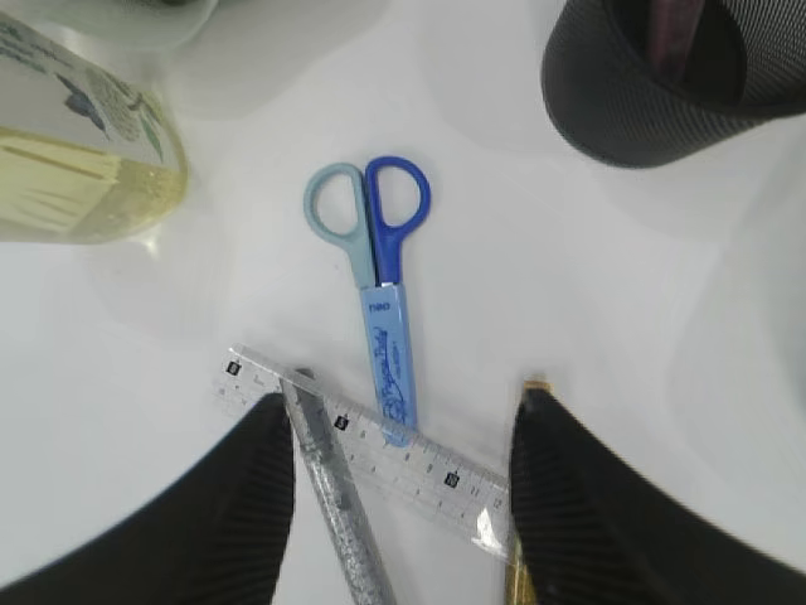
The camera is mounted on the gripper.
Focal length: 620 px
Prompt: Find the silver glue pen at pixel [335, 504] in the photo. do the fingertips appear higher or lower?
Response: Higher.

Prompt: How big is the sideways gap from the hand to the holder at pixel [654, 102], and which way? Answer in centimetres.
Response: 7.5 to the right

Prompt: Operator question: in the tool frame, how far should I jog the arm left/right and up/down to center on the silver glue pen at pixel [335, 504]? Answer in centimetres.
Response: 2.5 to the left / 12.0 down

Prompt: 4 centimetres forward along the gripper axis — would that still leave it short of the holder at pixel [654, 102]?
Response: Yes.

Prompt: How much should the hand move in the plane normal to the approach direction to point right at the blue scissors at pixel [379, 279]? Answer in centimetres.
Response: 0.6 to the left / 3.5 down

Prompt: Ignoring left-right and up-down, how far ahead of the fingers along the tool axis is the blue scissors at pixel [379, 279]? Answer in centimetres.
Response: 13.8

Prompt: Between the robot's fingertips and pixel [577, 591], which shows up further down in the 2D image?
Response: Pixel [577, 591].

